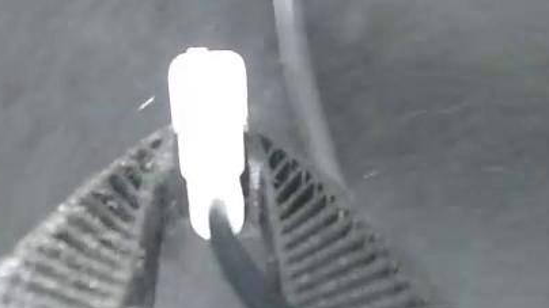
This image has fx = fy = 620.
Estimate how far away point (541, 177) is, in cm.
16.5
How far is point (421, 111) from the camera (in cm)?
16.2
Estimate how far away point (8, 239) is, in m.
0.169
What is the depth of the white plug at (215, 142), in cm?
12.4
